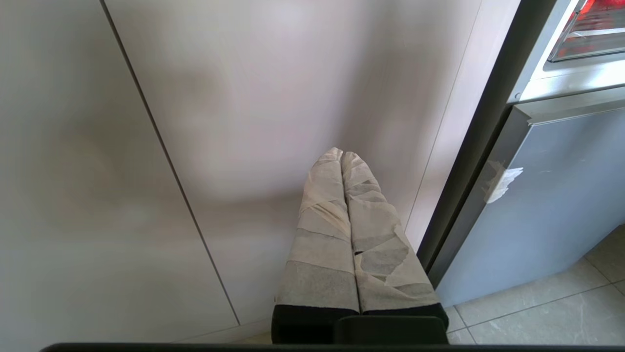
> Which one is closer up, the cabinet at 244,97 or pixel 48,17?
pixel 48,17
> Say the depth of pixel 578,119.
521 mm
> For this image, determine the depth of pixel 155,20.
328 mm
